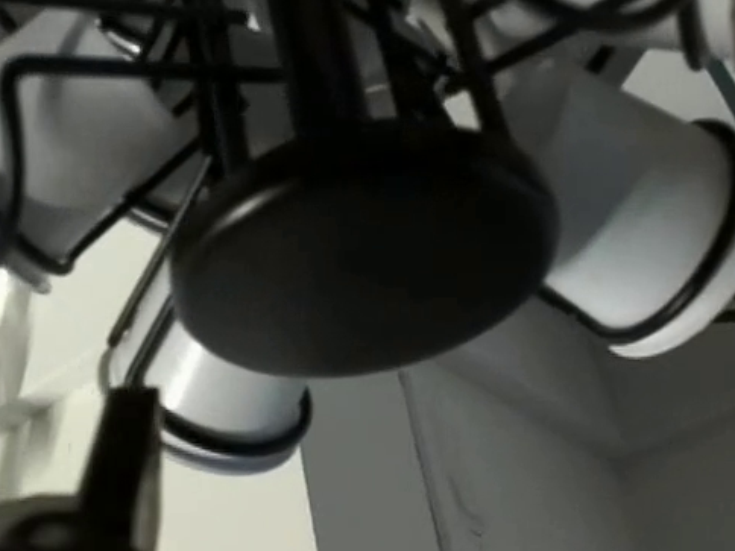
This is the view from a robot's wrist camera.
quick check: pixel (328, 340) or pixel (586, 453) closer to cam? Pixel (328, 340)
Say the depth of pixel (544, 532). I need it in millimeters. 730 mm
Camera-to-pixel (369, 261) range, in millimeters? 181 mm
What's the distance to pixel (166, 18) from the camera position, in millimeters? 196 mm
